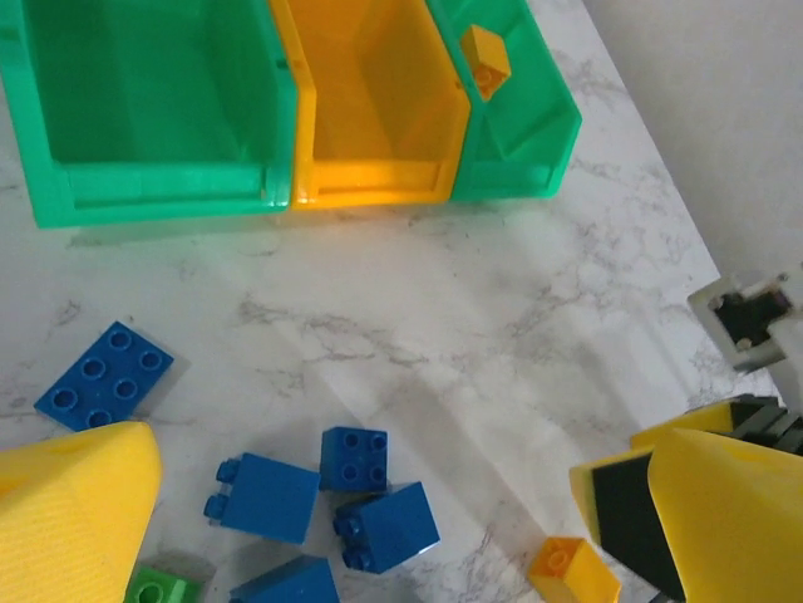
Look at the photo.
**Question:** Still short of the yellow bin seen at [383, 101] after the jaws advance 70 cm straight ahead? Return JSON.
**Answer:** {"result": false}

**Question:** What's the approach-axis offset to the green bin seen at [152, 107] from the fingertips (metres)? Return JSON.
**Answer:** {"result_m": 0.240}

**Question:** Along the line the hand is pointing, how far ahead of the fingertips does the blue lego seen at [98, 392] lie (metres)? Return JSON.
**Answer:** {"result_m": 0.093}

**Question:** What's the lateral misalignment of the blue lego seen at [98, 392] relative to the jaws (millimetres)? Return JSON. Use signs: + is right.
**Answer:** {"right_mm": -133}

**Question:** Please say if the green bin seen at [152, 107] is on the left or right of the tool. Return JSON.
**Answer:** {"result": "left"}

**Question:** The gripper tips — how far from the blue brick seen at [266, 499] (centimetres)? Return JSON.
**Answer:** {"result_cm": 14.9}

